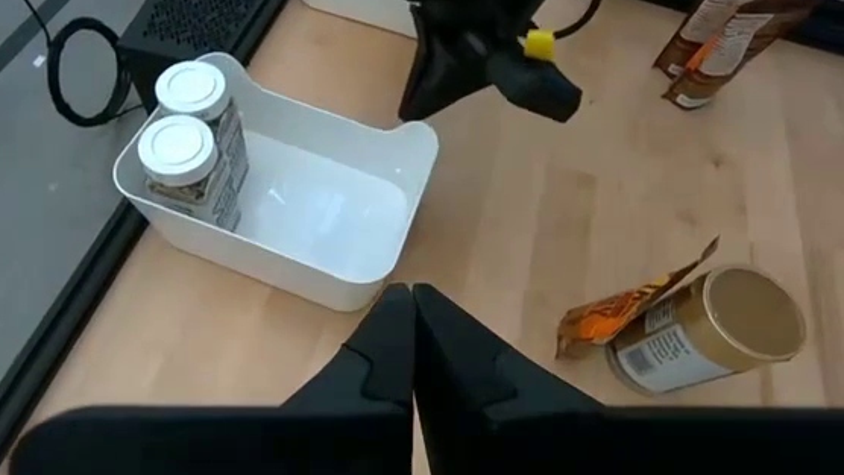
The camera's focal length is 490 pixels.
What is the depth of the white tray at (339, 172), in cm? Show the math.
Physical size ≈ 14.3 cm
Edge pixels: (235, 269), (297, 102)
Size in the image = √((297 - 235)² + (269 - 102)²) = 178 px
Depth = focal length · physical size / size in the image = 490 · 14.3 / 178 = 39.4 cm
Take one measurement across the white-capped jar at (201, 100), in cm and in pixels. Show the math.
Physical size ≈ 8.2 cm
Edge pixels: (171, 67), (245, 149)
Size in the image = √((245 - 171)² + (149 - 67)²) = 110 px
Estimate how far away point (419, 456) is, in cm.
32.5
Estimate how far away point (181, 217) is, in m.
0.31
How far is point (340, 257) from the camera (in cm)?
38.7
